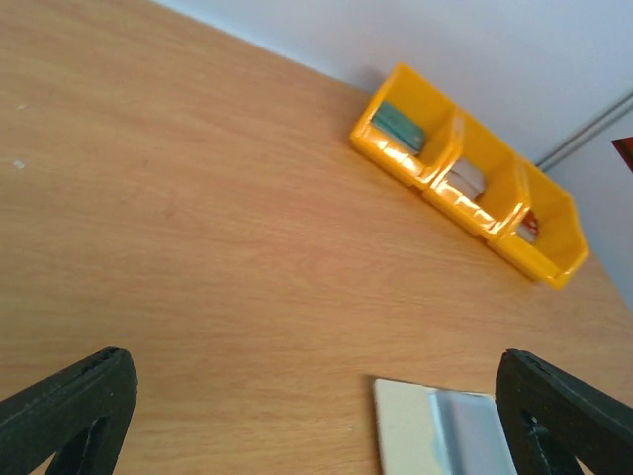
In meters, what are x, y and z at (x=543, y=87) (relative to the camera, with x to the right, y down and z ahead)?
(0.435, -0.278, 0.725)

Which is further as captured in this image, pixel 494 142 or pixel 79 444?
pixel 494 142

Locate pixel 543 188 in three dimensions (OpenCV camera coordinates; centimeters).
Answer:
(37.3, -7.5, 62.2)

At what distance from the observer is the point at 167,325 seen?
272mm

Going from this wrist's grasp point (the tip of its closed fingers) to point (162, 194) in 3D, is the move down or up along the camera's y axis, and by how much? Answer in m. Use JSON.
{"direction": "up", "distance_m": 0.068}

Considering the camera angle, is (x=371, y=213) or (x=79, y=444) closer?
(x=79, y=444)

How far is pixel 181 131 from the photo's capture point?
15.07 inches

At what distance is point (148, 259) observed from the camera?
0.958ft

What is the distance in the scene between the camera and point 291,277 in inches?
13.75

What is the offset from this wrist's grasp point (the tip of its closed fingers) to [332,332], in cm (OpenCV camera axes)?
(1.6, 5.1, 24.3)

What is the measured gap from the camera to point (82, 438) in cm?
8.1

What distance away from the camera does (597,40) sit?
2.155 feet

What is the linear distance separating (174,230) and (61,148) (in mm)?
109

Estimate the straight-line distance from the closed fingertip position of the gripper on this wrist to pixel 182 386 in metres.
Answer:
0.19

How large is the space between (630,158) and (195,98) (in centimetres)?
83.5

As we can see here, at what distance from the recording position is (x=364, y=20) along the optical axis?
1.864 ft

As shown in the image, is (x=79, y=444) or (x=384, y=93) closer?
(x=79, y=444)

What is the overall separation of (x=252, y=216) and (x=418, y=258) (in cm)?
20.9

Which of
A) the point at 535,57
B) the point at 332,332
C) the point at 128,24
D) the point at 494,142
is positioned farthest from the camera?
the point at 535,57

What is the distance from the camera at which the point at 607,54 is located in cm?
68.6

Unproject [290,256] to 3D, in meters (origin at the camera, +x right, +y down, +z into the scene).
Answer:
(-0.022, 0.021, 0.362)

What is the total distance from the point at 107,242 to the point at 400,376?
0.27 metres

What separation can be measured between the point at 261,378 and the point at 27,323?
154mm

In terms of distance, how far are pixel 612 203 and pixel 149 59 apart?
864 millimetres

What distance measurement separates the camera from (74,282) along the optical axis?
257 mm

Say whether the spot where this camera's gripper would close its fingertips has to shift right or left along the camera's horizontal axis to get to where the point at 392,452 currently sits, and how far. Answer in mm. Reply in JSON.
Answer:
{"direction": "right", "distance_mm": 60}

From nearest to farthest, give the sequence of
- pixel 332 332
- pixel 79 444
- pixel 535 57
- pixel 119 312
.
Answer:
pixel 79 444
pixel 119 312
pixel 332 332
pixel 535 57
